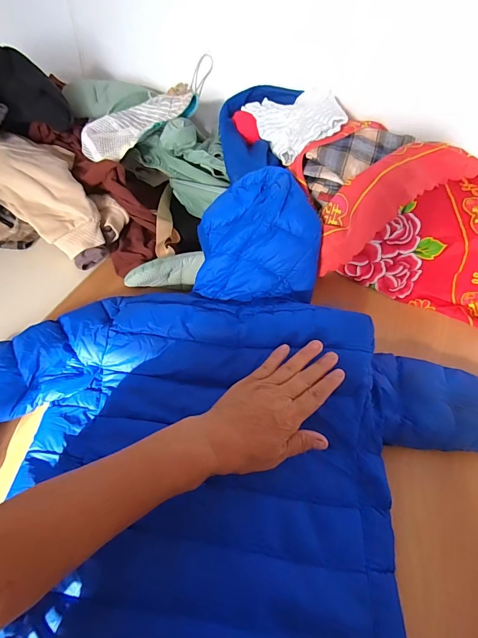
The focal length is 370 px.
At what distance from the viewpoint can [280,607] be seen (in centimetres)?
31.8

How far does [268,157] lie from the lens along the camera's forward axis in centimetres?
59.2

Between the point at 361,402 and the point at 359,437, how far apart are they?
1.47 inches

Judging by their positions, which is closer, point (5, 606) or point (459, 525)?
point (5, 606)

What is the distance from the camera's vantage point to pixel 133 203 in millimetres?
601

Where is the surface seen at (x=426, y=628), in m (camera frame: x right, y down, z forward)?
(0.171, 0.281, 0.335)

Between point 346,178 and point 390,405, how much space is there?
326 mm

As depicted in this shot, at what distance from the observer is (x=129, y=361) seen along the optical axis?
459mm

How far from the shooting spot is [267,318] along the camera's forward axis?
465 millimetres

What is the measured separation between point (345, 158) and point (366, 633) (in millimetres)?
566

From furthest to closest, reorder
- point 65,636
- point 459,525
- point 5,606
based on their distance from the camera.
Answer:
1. point 459,525
2. point 65,636
3. point 5,606

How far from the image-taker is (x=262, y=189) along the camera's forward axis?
53.8cm

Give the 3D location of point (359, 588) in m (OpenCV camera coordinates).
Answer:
(0.108, 0.242, 0.331)

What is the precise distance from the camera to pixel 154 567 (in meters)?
0.33

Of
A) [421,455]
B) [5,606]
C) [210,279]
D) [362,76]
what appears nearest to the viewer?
[5,606]

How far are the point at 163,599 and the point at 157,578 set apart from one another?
17mm

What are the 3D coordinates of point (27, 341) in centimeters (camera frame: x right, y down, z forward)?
(-25.7, 2.7, 44.5)

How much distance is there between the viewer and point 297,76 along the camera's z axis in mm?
679

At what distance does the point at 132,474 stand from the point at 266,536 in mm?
149

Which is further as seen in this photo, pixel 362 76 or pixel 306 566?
pixel 362 76

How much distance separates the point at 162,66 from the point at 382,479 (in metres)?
0.82

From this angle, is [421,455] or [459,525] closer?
[459,525]

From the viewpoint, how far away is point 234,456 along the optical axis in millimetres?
324
